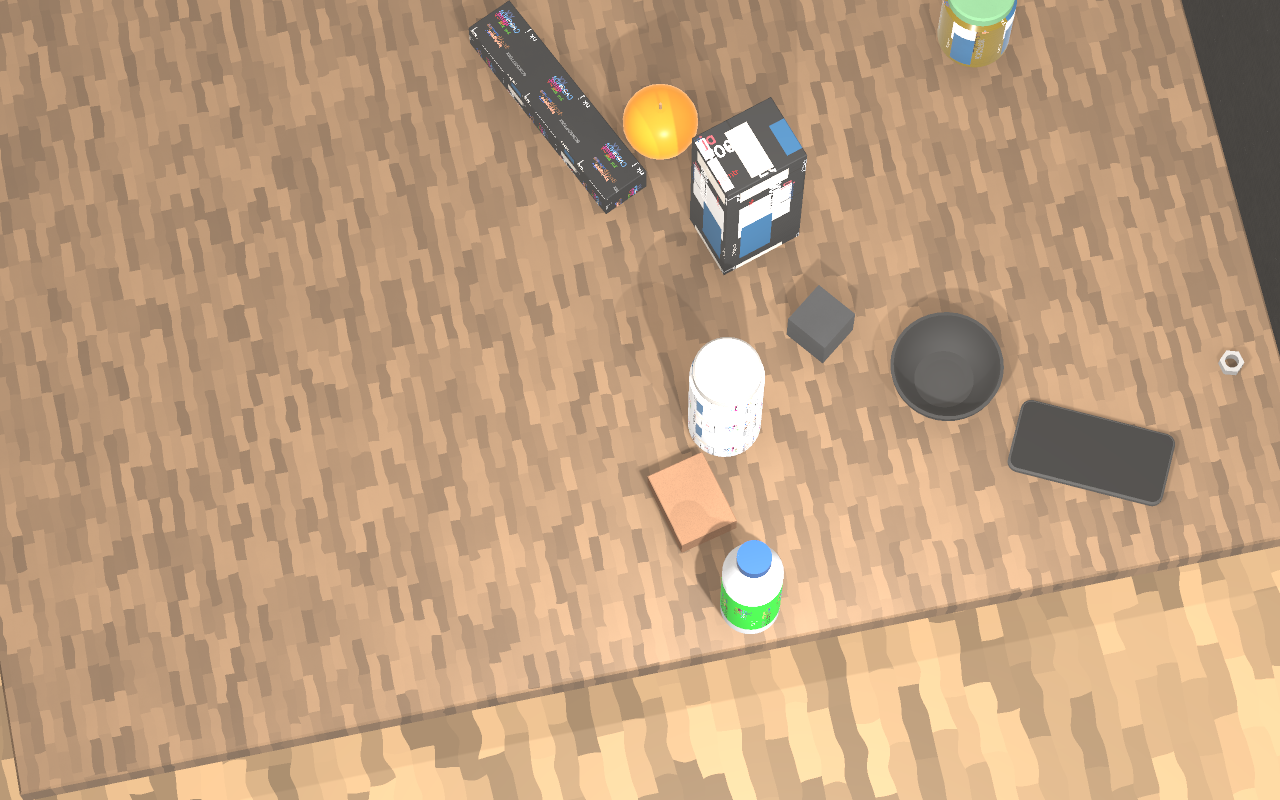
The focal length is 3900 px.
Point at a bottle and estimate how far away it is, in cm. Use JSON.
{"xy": [751, 587], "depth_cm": 332.2}
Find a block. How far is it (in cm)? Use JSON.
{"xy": [820, 324], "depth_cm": 348.3}
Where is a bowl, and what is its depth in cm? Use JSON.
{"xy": [946, 366], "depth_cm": 351.1}
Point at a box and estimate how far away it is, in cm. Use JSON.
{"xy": [747, 185], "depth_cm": 336.1}
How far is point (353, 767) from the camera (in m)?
4.023
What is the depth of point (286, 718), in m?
3.414
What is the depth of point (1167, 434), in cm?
348.7
